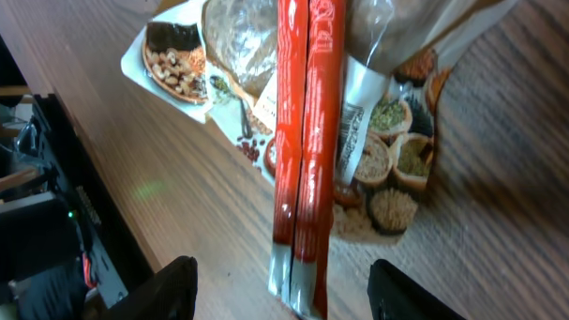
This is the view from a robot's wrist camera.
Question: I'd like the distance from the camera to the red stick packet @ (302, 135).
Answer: 3.4 inches

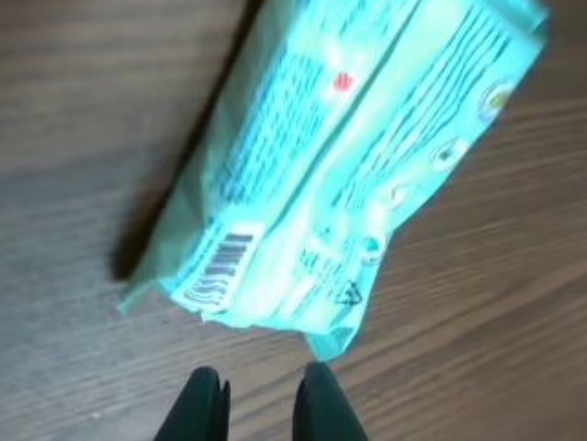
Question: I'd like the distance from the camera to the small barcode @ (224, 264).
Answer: 6.2 inches

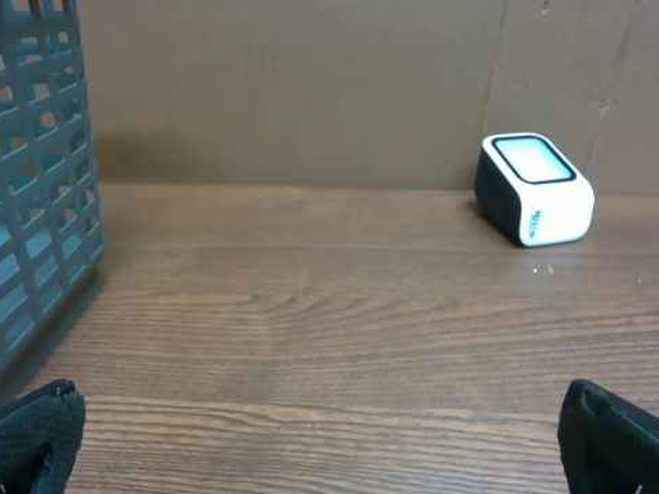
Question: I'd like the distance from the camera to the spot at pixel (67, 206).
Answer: 12.6 inches

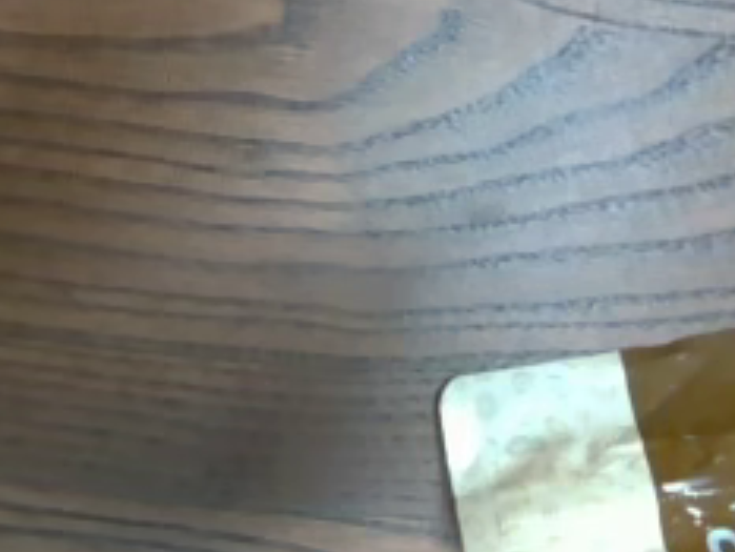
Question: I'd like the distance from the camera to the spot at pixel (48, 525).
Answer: 9.5 inches

